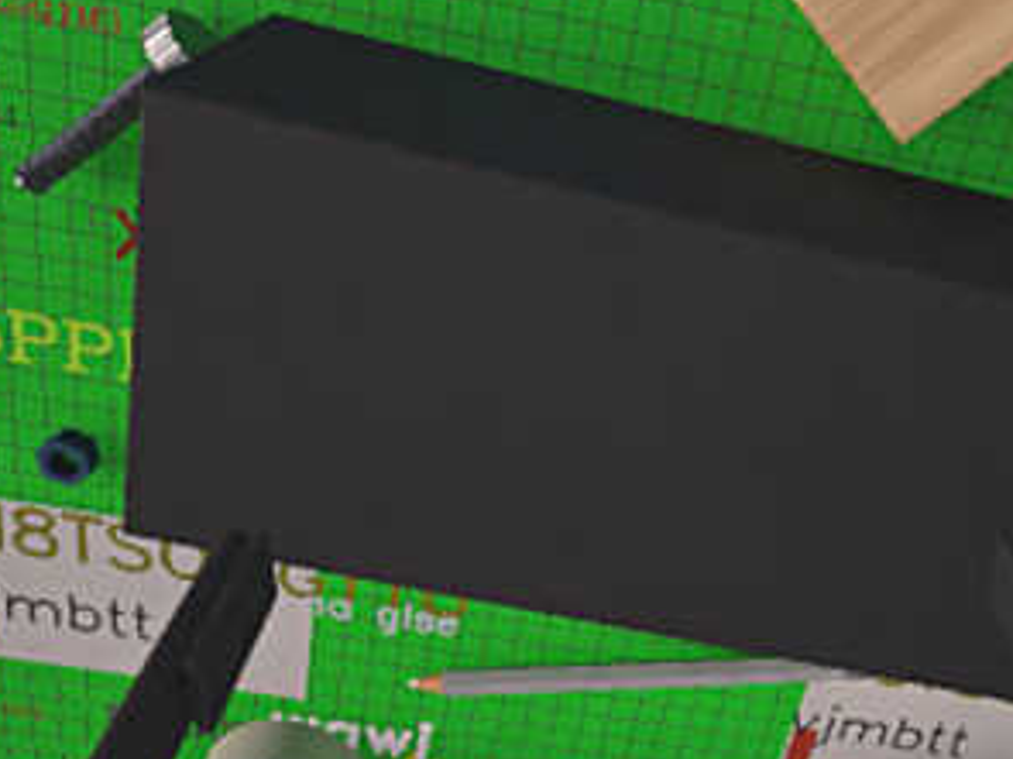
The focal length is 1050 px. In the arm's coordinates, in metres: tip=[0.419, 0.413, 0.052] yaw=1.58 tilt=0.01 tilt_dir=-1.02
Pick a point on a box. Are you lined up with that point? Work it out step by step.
Box: pixel (633, 362)
Going straight down, the gripper lands at: (640, 359)
Error right in the image: about -0.001 m
Error up in the image: about -0.001 m
Image right, in the arm's axes = (cos(yaw), sin(yaw)) = (cos(1.58), sin(1.58)) = (-0.009, 1.000)
Image up, in the arm's axes = (-sin(yaw), cos(yaw)) = (-1.000, -0.009)
Move = error right * image right + error up * image up = -0.001 * (-0.009, 1.000) + (-0.001) * (-1.000, -0.009) = (0.001, -0.001) m
New position = tip + move = (0.419, 0.413) + (0.001, -0.001) = (0.420, 0.412) m
Length of the move = sqrt(0.001^2 + (-0.001)^2) = 0.001 m
Lined up (within 0.02 m)? 0.001 < 0.02, so yes
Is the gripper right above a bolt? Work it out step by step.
Bolt: pixel (121, 108)
Going straight down, the gripper lands at: (640, 359)
Error right in the image: about -0.114 m
Error up in the image: about 0.031 m
Image right, in the arm's axes = (cos(yaw), sin(yaw)) = (cos(1.58), sin(1.58)) = (-0.009, 1.000)
Image up, in the arm's axes = (-sin(yaw), cos(yaw)) = (-1.000, -0.009)
Move = error right * image right + error up * image up = -0.114 * (-0.009, 1.000) + 0.031 * (-1.000, -0.009) = (-0.030, -0.114) m
New position = tip + move = (0.419, 0.413) + (-0.030, -0.114) = (0.389, 0.299) m
Length of the move = sqrt((-0.030)^2 + (-0.114)^2) = 0.118 m
Lined up (within 0.02 m)? 0.118 >= 0.02, so no
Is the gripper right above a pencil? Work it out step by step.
Pencil: pixel (626, 674)
Going straight down, the gripper lands at: (640, 359)
Error right in the image: about -0.003 m
Error up in the image: about -0.139 m
Image right, in the arm's axes = (cos(yaw), sin(yaw)) = (cos(1.58), sin(1.58)) = (-0.009, 1.000)
Image up, in the arm's axes = (-sin(yaw), cos(yaw)) = (-1.000, -0.009)
Move = error right * image right + error up * image up = -0.003 * (-0.009, 1.000) + (-0.139) * (-1.000, -0.009) = (0.139, -0.002) m
New position = tip + move = (0.419, 0.413) + (0.139, -0.002) = (0.558, 0.411) m
Length of the move = sqrt(0.139^2 + (-0.002)^2) = 0.139 m
Lined up (within 0.02 m)? 0.139 >= 0.02, so no
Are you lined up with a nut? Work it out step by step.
Nut: pixel (60, 465)
Going straight down, the gripper lands at: (640, 359)
Error right in the image: about -0.155 m
Error up in the image: about -0.069 m
Image right, in the arm's axes = (cos(yaw), sin(yaw)) = (cos(1.58), sin(1.58)) = (-0.009, 1.000)
Image up, in the arm's axes = (-sin(yaw), cos(yaw)) = (-1.000, -0.009)
Move = error right * image right + error up * image up = -0.155 * (-0.009, 1.000) + (-0.069) * (-1.000, -0.009) = (0.070, -0.154) m
New position = tip + move = (0.419, 0.413) + (0.070, -0.154) = (0.489, 0.259) m
Length of the move = sqrt(0.070^2 + (-0.154)^2) = 0.169 m
Lined up (within 0.02 m)? 0.169 >= 0.02, so no
